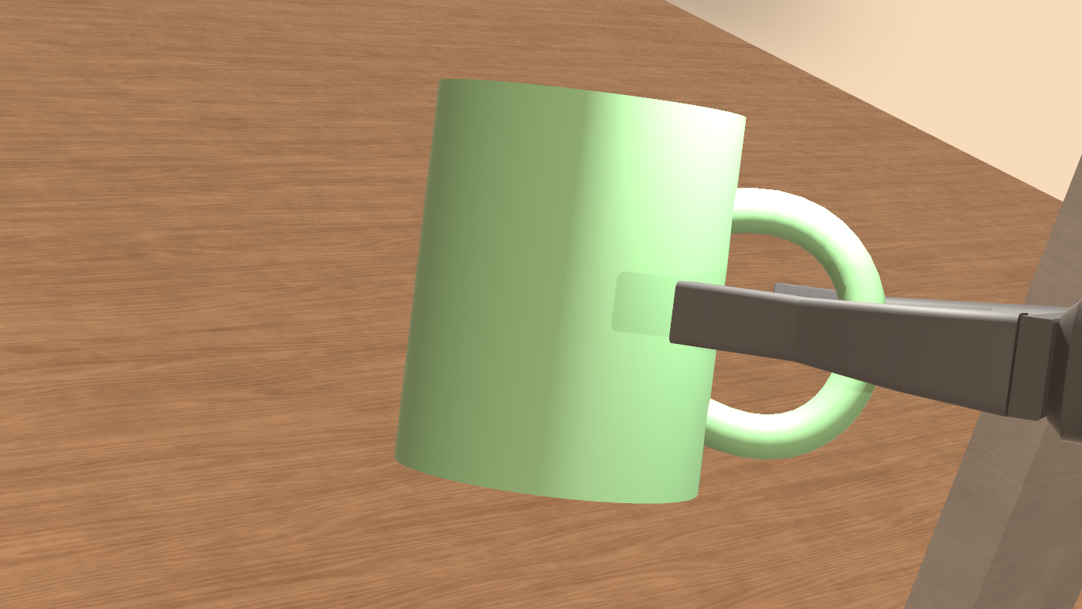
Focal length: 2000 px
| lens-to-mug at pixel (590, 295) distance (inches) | 16.1 |
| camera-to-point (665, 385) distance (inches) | 16.4 |
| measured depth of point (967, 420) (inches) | 132.6 |
